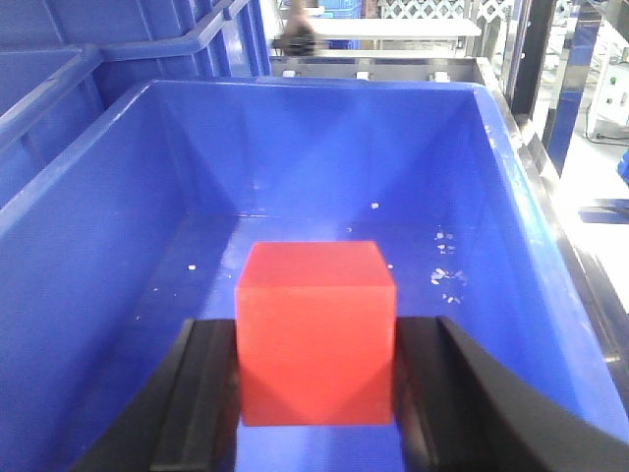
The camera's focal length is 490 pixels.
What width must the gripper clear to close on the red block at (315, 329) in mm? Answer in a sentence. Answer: To fit around the red block at (315, 329), the fingers should spread 34 mm.
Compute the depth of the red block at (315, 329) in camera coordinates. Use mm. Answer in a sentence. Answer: The camera is separated from the red block at (315, 329) by 105 mm.
